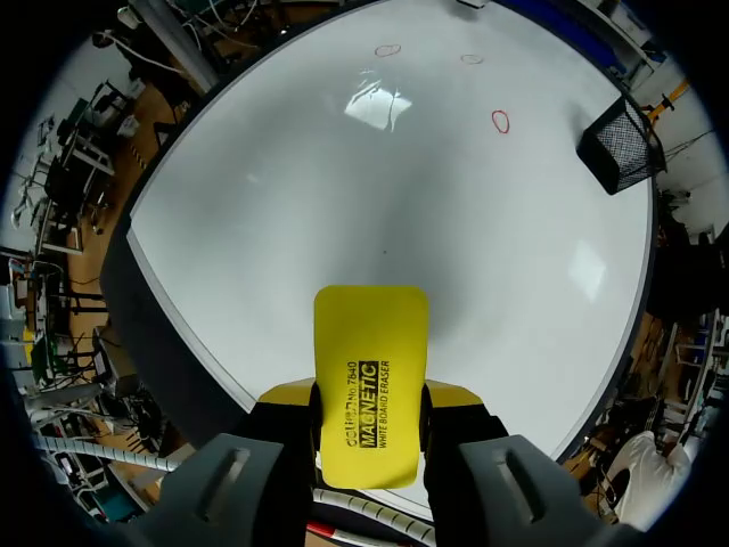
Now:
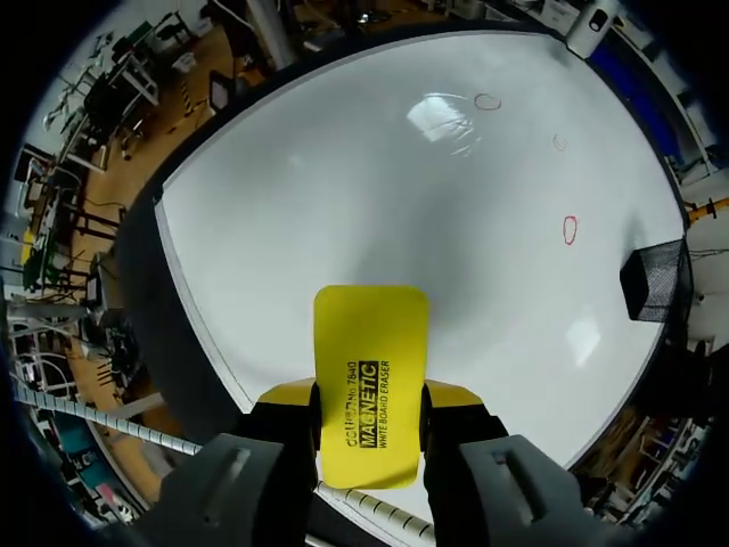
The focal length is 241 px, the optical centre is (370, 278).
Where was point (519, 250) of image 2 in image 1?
[455, 149]
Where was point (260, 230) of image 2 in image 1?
[216, 219]
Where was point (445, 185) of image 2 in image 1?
[363, 122]
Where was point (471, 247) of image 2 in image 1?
[403, 161]
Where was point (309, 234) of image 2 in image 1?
[255, 203]
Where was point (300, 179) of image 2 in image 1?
[239, 166]
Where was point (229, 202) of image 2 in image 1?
[188, 209]
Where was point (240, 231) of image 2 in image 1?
[201, 227]
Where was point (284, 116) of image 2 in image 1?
[218, 127]
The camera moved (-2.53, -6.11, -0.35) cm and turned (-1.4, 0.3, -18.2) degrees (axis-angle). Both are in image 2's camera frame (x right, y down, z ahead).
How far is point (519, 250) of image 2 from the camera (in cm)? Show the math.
Same point in image 1: (455, 149)
Lens distortion: too large to triangulate
Estimated depth ≈ 17.5 cm
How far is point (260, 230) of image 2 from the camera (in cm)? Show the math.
Same point in image 1: (216, 219)
Lens distortion: too large to triangulate
Estimated depth ≈ 18.7 cm
